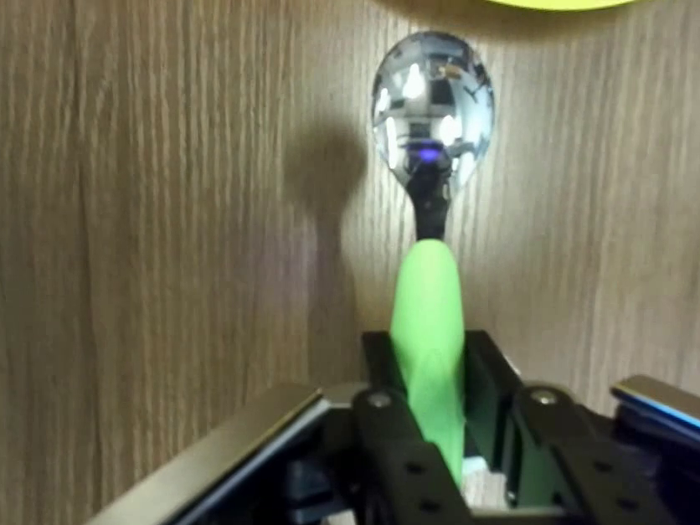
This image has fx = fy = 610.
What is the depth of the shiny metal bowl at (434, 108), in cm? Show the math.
Physical span: about 3.0 cm
Edge pixels: (373, 135), (491, 135)
Span in the image = 491 - 373 = 118 px
Depth = focal length * physical span / span in the image = 610 * 3.0 / 118 = 15.5 cm
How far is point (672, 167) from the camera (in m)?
0.238
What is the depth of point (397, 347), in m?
0.160
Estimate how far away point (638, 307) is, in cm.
24.4
